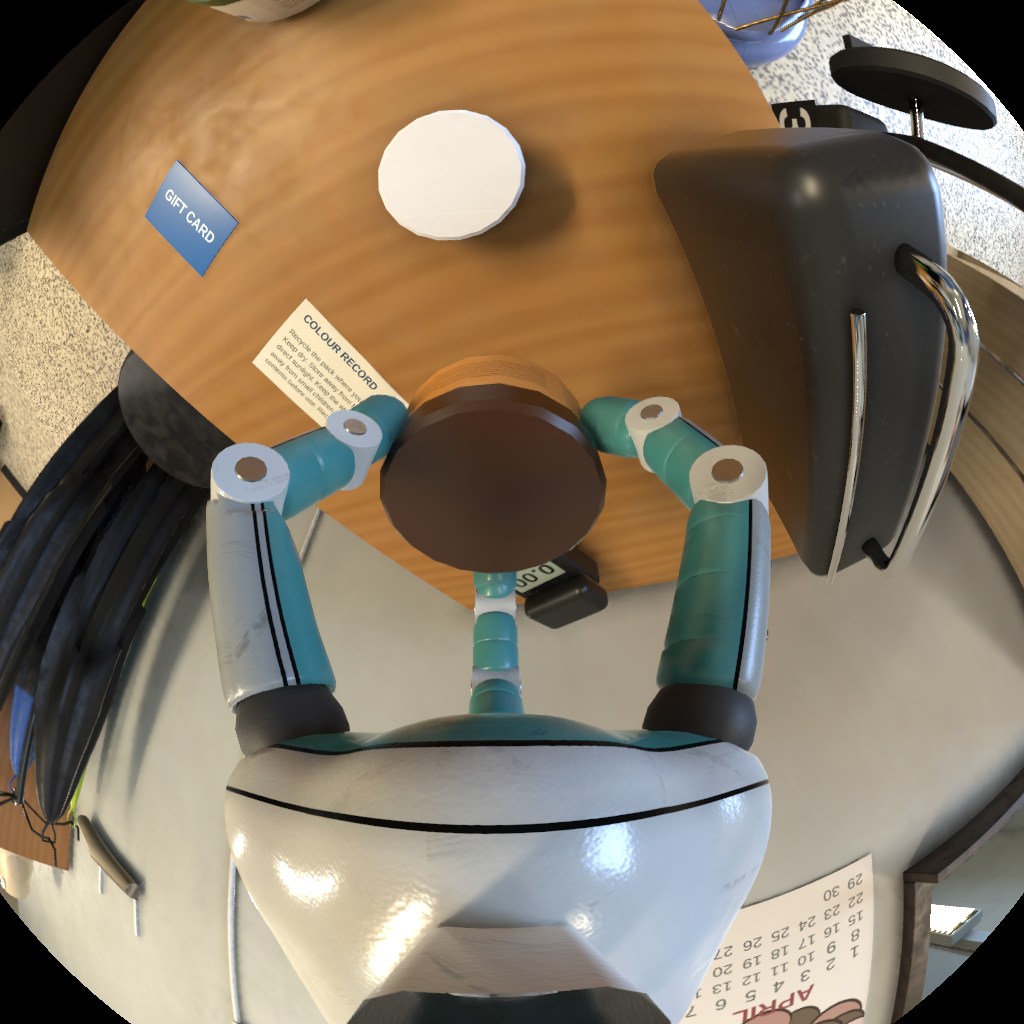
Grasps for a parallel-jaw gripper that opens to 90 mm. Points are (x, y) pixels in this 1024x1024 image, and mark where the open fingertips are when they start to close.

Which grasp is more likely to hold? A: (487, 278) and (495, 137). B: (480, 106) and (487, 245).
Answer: B

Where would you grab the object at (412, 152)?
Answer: [[431, 244], [485, 109]]

